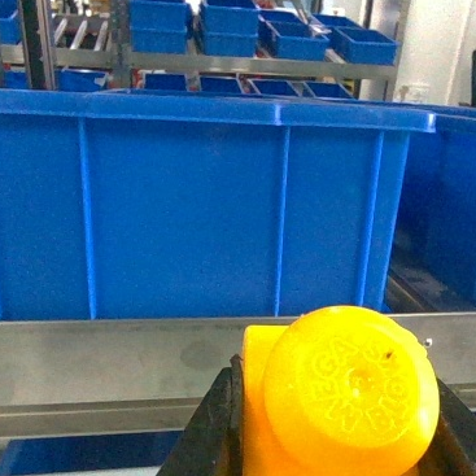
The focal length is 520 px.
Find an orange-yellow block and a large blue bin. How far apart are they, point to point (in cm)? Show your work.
Orange-yellow block: at (341, 388), depth ≈ 7.3 cm
Large blue bin: at (179, 206), depth ≈ 35.7 cm
Difference across the image ≈ 9.6 cm
Depth difference = 35.7 - 7.3 = 28.4 cm
Total distance = √(difference across the image² + depth difference²) = √(9.6² + 28.4²) = 30.0 cm
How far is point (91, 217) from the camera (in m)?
0.350
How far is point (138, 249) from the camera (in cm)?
36.3
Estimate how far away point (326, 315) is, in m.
0.083
